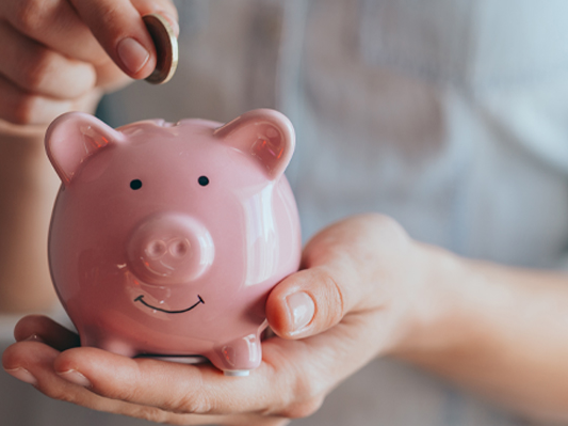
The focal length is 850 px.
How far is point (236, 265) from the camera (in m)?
0.297
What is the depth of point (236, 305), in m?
0.301
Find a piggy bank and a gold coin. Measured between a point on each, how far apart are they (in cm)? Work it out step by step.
Piggy bank: at (172, 233), depth ≈ 28.6 cm
Gold coin: at (162, 48), depth ≈ 31.0 cm
Gap in the image plane ≈ 6.7 cm
Depth gap = 31.0 − 28.6 = 2.4 cm
Distance = √(gap in the image plane² + depth gap²) = √(6.7² + 2.4²) = 7.1 cm
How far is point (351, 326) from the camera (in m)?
0.352
